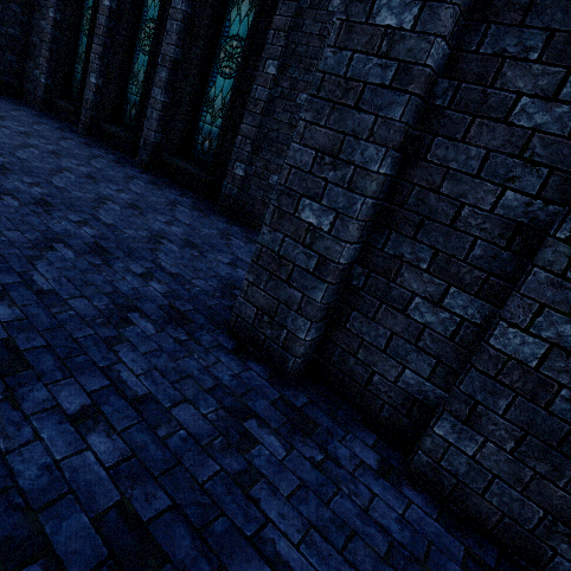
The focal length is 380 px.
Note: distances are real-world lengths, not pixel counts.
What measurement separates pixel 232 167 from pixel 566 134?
5.99 metres

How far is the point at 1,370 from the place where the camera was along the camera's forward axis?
2350 millimetres

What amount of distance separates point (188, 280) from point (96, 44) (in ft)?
29.8

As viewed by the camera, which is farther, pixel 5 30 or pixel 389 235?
pixel 5 30

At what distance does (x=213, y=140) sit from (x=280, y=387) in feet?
22.1

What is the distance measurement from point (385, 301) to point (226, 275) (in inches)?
96.3

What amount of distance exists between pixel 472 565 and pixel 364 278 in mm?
1935

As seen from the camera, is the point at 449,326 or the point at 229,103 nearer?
the point at 449,326

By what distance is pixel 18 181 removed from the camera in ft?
17.4

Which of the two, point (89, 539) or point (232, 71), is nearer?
point (89, 539)

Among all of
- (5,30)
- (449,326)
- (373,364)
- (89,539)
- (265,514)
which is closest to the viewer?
(89,539)

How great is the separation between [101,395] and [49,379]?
1.16 ft

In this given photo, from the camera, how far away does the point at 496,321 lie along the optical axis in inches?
101

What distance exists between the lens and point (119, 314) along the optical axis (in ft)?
11.0

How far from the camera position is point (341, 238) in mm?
2997

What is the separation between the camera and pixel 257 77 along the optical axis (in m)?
6.91

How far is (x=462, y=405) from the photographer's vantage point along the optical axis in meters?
2.71

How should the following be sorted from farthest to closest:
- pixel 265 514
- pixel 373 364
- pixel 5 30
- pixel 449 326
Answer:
1. pixel 5 30
2. pixel 373 364
3. pixel 449 326
4. pixel 265 514

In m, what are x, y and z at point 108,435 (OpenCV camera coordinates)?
(-1.07, 0.89, 2.26)

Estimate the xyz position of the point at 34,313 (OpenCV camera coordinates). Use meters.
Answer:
(-2.04, 0.22, 2.94)

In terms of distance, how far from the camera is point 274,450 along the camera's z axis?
8.78 ft

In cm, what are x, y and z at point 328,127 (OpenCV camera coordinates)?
(33, -124, 292)

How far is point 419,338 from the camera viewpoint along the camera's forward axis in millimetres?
3083
